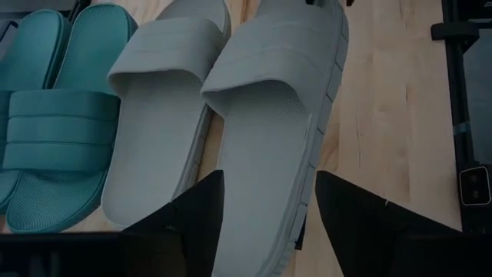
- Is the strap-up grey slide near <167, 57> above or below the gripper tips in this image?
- In the image, the strap-up grey slide near <167, 57> is above the gripper tips.
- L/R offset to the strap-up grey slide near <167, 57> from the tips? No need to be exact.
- I'd say 8 cm left.
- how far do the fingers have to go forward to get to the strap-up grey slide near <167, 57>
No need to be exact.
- 14 cm or so.
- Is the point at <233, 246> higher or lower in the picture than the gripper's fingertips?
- In the picture, the point at <233, 246> appears lower than the gripper's fingertips.
